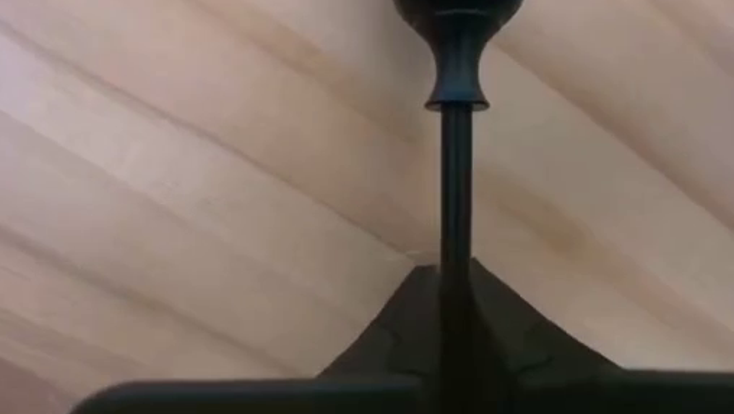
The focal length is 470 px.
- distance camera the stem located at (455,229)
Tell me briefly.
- Depth: 3.2 in.
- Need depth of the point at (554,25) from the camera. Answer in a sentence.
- The point at (554,25) sits about 3.6 in away.
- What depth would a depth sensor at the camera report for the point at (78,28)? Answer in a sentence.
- It's 3.4 in away.
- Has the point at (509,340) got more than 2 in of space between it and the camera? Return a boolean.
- true
